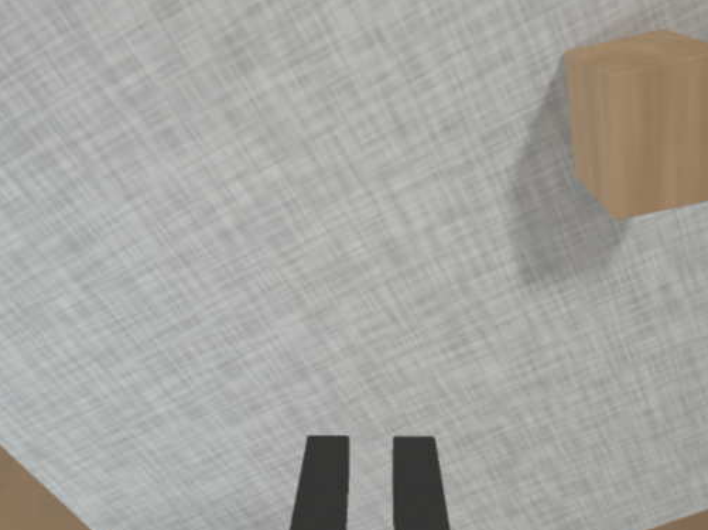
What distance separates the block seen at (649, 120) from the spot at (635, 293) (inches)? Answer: About 4 inches
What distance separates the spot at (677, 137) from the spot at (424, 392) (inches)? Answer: About 6 inches
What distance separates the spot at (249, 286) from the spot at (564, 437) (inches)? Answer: About 6 inches
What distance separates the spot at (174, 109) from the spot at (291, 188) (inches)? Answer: About 2 inches
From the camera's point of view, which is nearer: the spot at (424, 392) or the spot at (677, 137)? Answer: The spot at (677, 137)
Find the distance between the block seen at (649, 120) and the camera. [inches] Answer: About 6 inches
